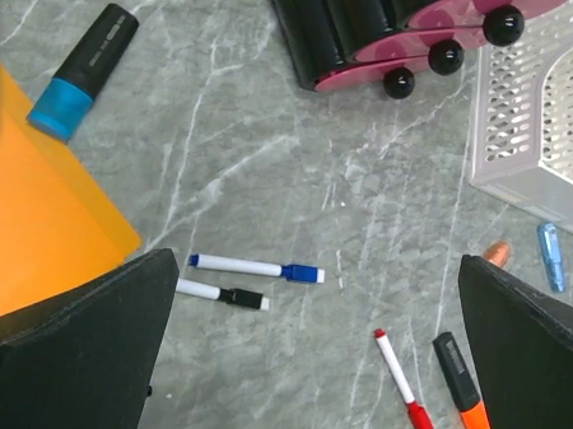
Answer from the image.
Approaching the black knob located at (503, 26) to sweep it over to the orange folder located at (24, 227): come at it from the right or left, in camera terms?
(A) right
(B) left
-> (A)
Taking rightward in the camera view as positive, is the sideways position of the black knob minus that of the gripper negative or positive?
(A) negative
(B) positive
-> (B)
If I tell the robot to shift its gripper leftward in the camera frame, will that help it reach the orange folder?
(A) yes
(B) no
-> (A)
